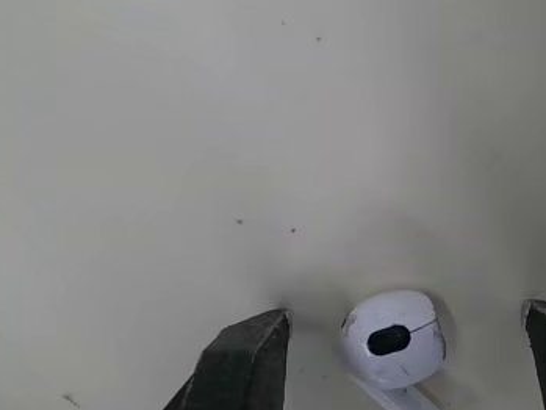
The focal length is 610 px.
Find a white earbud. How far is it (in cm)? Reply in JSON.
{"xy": [393, 340], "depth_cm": 9.8}
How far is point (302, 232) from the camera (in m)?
0.100
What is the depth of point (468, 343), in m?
0.106
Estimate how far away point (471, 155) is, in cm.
9.4
